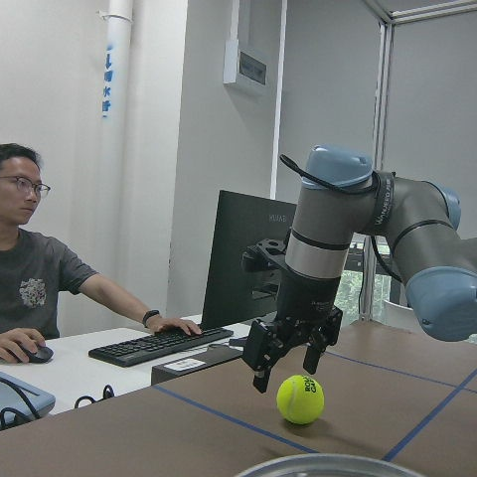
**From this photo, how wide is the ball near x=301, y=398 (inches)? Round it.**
Around 3 inches, I'd say.

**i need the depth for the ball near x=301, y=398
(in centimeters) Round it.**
I'd estimate 65 centimeters.

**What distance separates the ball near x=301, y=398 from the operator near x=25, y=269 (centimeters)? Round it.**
Best guess: 119 centimeters.

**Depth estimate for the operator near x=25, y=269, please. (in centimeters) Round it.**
I'd estimate 145 centimeters.

